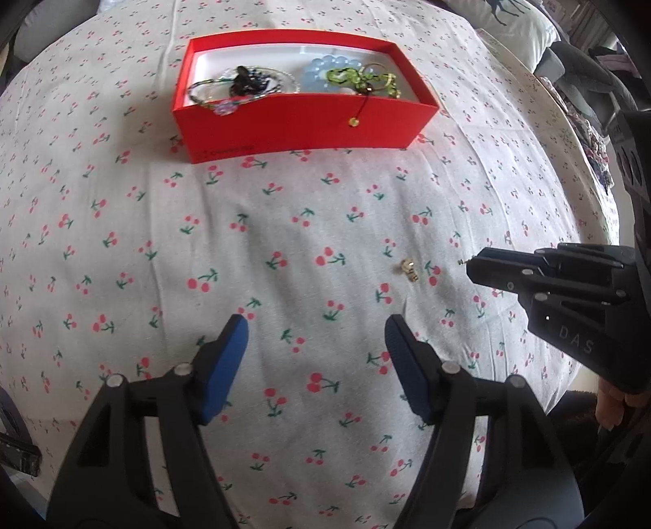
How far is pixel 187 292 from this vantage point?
132mm

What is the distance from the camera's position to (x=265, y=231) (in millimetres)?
151

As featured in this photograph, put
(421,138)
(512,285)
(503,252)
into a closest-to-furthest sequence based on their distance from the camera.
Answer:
(512,285)
(503,252)
(421,138)

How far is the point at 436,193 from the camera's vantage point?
18.1 centimetres

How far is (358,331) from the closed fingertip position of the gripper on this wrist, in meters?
0.031

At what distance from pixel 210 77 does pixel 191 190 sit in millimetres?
87

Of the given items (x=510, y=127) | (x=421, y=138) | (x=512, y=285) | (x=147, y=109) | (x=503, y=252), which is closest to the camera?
(x=512, y=285)

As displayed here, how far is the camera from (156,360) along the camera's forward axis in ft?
0.376

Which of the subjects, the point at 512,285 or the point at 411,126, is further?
the point at 411,126

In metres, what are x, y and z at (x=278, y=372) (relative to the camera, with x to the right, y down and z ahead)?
(-0.020, 0.065, 0.128)

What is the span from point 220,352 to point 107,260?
11.0 cm

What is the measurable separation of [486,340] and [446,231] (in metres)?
0.091

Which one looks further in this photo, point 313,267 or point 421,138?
point 421,138

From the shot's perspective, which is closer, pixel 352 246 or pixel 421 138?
pixel 352 246

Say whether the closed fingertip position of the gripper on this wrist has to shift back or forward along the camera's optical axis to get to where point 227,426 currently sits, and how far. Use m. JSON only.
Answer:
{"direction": "back", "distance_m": 0.021}

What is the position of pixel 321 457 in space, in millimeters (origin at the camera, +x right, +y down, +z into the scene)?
(4, 117, 112)

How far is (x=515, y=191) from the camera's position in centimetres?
21.3

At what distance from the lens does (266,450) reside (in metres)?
0.109

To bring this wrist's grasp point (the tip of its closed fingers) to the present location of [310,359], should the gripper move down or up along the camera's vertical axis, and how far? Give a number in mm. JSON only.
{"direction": "down", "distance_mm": 24}

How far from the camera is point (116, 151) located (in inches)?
5.42

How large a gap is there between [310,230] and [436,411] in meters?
0.122

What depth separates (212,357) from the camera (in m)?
0.079

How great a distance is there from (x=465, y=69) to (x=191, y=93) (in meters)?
0.427

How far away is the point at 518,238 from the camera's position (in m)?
0.194

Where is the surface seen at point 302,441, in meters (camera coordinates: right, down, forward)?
(-0.007, 0.106, 0.114)

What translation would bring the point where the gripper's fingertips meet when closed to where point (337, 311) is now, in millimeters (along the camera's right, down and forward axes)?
(14, -2, 14)

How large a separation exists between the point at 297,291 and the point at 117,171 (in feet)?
0.522
